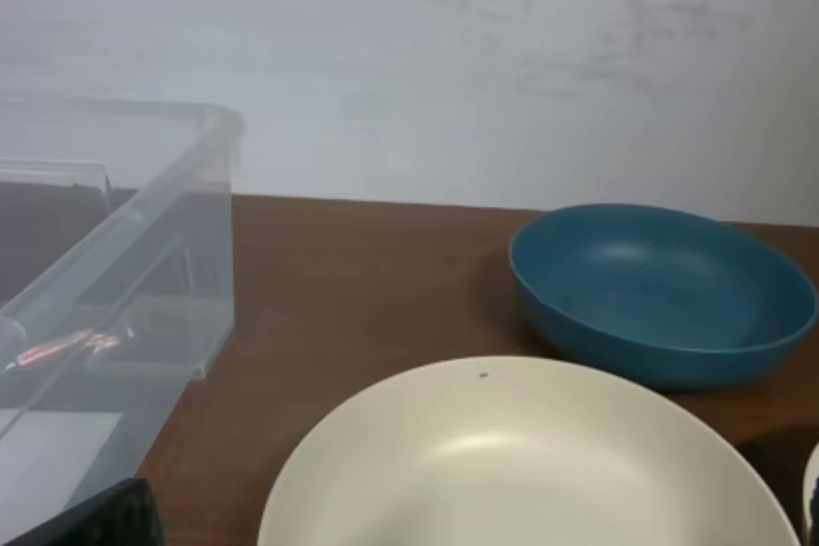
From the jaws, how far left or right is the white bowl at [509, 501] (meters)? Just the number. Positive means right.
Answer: 0.018
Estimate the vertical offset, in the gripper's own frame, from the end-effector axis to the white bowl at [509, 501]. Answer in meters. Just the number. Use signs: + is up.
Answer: -0.157
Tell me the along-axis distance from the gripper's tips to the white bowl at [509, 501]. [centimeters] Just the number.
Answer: 16.7
